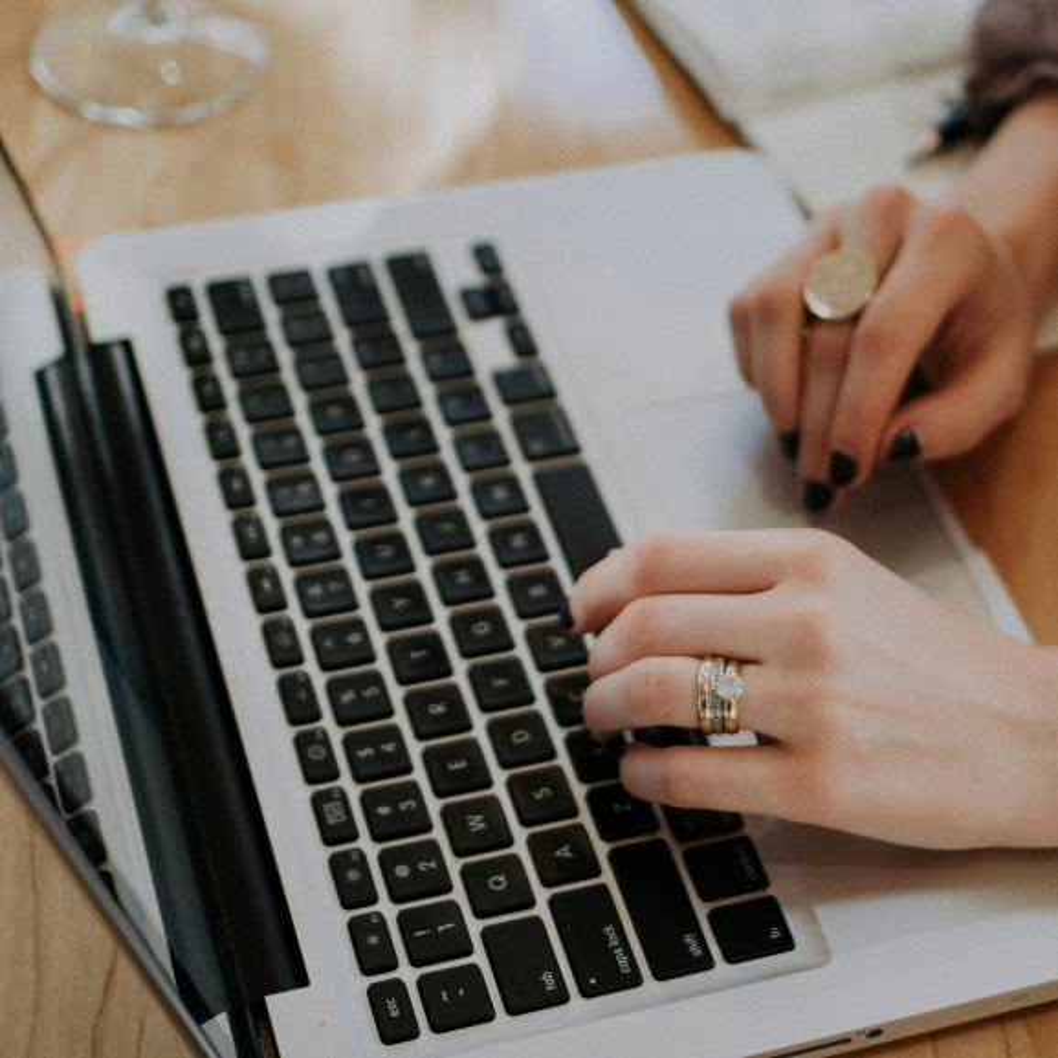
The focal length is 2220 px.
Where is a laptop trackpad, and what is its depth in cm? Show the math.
Position in the image: (761, 490)
Edge pixels: (622, 431), (989, 611)
Apparent size = √((989 − 622)² + (611 − 431)²) = 409 px
Physical size ≈ 12.6 cm
Distance from the camera = focal length × physical size ÷ apparent size = 2220 × 12.6 ÷ 409 = 68.4 cm
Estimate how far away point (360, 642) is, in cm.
62.1
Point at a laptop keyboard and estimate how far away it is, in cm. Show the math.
Position in the image: (448, 650)
Edge pixels: (299, 270), (585, 996)
Apparent size = √((585 − 299)² + (996 − 270)²) = 780 px
Physical size ≈ 21.9 cm
Distance from the camera = focal length × physical size ÷ apparent size = 2220 × 21.9 ÷ 780 = 62.3 cm
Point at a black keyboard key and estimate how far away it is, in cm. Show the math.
Position in the image: (661, 910)
Edge pixels: (633, 846), (688, 972)
Apparent size = √((688 − 633)² + (972 − 846)²) = 137 px
Physical size ≈ 3.6 cm
Distance from the camera = focal length × physical size ÷ apparent size = 2220 × 3.6 ÷ 137 = 58.3 cm
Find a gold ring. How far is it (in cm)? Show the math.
Position in the image: (838, 285)
Edge pixels: (807, 308), (871, 261)
Apparent size = √((871 − 807)² + (308 − 261)²) = 79 px
Physical size ≈ 2.4 cm
Distance from the camera = focal length × physical size ÷ apparent size = 2220 × 2.4 ÷ 79 = 67.4 cm
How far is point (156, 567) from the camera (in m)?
0.631
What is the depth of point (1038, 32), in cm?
77.2
